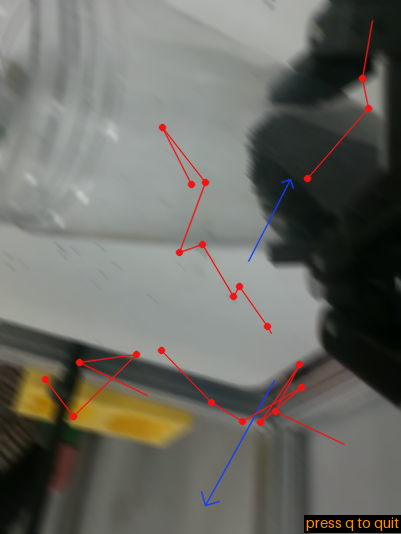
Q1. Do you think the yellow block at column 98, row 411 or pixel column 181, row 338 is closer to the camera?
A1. pixel column 181, row 338

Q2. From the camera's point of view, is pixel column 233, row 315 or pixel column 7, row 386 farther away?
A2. pixel column 7, row 386

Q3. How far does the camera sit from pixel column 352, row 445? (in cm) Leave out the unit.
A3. 87.3

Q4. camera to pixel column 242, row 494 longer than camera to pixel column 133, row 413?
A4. yes

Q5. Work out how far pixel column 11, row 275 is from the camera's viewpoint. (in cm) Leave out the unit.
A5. 60.0

